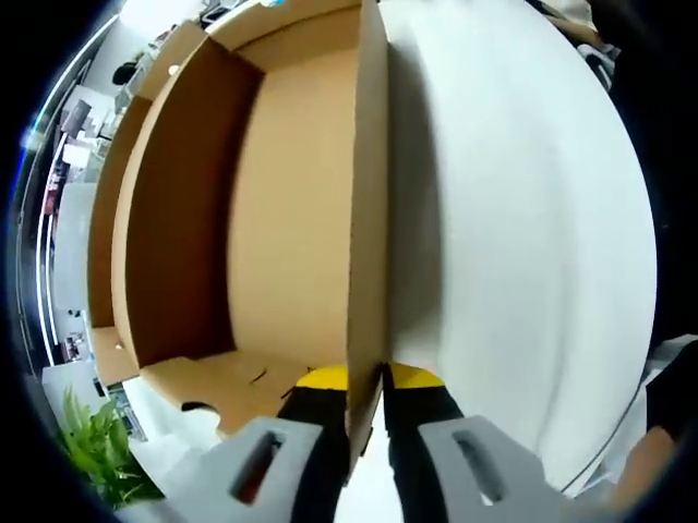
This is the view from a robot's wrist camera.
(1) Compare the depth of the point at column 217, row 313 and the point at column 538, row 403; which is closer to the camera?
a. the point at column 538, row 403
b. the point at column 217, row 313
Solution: a
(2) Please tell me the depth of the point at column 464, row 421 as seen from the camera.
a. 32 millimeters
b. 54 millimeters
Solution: b
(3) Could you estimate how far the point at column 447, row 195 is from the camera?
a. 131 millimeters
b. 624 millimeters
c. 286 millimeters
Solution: a
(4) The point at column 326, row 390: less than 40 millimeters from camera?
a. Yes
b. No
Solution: b
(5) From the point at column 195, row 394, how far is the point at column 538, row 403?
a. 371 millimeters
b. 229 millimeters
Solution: b
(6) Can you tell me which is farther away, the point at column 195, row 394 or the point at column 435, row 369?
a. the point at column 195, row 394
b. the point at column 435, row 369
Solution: b
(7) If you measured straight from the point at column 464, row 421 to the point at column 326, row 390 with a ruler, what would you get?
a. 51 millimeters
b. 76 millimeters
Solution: a
